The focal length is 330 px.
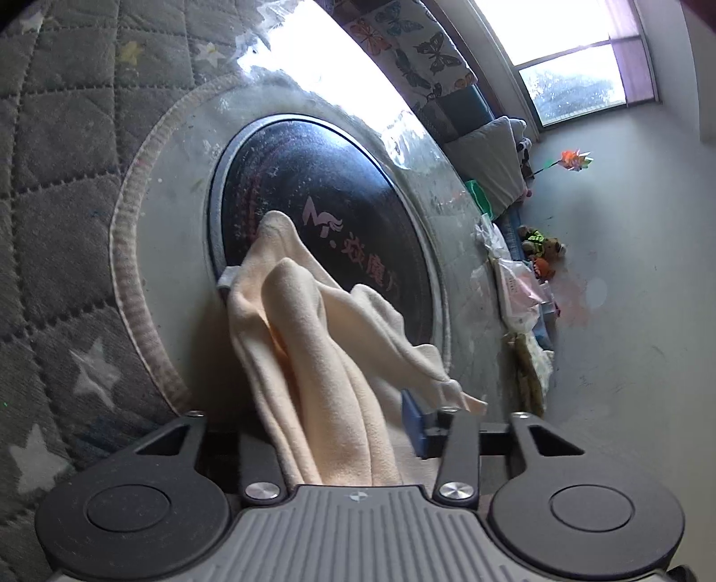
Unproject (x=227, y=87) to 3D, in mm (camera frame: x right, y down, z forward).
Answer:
(-86, -148, 167)

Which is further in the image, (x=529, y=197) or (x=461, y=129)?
(x=529, y=197)

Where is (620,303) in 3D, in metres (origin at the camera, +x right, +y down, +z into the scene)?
(1.502, -0.063, 1.480)

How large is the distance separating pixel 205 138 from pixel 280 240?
7.6 cm

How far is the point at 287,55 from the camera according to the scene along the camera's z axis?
22.4 centimetres

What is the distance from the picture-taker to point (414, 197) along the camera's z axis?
353 millimetres

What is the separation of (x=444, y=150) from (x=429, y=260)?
5.464 feet

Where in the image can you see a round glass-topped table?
(178, 201)

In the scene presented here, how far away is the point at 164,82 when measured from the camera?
12.9 centimetres

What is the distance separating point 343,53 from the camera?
31.4cm

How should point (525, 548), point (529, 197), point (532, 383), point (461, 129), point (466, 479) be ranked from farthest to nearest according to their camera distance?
point (529, 197), point (461, 129), point (532, 383), point (466, 479), point (525, 548)

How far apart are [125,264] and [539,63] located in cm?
305.8

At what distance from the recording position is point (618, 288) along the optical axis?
1520 millimetres

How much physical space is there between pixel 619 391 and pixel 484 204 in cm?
128.7

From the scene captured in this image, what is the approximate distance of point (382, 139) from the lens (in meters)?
0.33

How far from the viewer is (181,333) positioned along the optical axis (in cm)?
12.7

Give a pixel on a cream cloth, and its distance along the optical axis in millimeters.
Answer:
[313,358], 112 millimeters

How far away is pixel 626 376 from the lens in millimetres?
1315

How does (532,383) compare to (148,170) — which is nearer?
(148,170)
